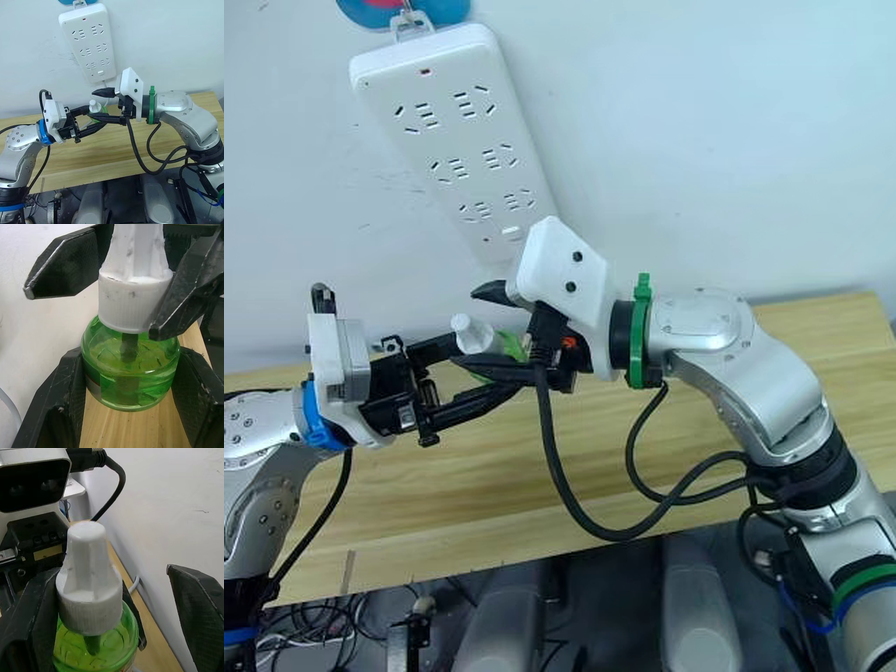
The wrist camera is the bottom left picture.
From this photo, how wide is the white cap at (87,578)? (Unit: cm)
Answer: 2.7cm
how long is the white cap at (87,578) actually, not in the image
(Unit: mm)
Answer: 47mm
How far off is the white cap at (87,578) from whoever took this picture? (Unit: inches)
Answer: 3.2in
